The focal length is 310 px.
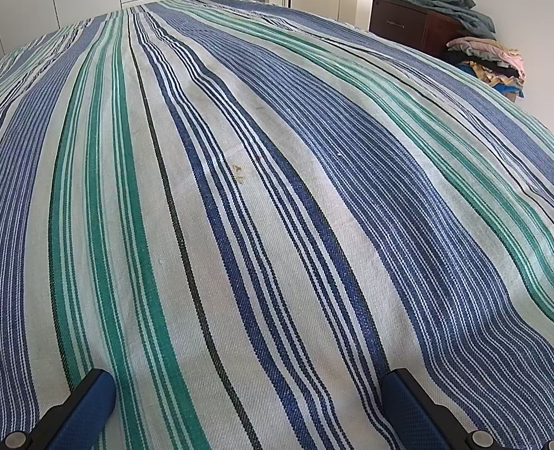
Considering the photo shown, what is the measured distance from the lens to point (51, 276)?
112 millimetres

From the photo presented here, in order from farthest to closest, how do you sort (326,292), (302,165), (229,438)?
(302,165), (326,292), (229,438)

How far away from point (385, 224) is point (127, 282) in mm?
117

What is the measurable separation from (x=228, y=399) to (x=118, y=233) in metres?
0.09

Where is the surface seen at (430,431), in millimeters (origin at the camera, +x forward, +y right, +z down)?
(68, 47, 56)

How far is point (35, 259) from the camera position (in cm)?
11.7

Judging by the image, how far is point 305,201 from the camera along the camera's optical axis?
14.6cm

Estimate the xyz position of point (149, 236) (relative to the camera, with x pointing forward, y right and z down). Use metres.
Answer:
(0.128, -0.055, 0.004)

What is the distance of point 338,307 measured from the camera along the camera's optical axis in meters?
0.11

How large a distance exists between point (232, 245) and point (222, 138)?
80 mm

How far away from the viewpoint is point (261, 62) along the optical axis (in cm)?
26.7

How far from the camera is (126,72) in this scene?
26.6 centimetres

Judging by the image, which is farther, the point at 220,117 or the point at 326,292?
the point at 220,117

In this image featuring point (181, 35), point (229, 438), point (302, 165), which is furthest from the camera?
point (181, 35)

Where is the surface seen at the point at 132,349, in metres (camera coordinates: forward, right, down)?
(0.098, -0.052, 0.044)

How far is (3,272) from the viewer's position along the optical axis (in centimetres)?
10.9

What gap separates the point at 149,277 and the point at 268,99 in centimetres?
15.8

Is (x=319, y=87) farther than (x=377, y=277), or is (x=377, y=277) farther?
(x=319, y=87)

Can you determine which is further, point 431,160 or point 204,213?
point 431,160

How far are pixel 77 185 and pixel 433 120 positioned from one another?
0.25m

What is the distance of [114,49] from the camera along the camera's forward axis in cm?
35.8

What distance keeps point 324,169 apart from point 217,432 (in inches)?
5.15

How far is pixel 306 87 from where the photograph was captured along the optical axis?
0.23m
